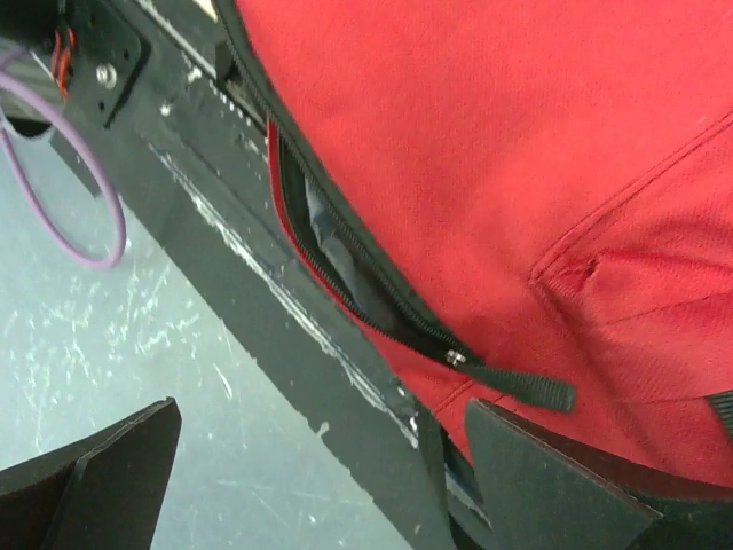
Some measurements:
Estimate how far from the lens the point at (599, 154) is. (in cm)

16.1 cm.

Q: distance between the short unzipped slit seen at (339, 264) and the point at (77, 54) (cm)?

28.0 cm.

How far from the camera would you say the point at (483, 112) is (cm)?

16.7 cm.

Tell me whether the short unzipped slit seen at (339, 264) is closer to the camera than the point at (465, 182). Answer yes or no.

No.

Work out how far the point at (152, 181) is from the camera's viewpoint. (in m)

0.331 m.

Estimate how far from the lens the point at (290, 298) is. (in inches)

11.7 in.

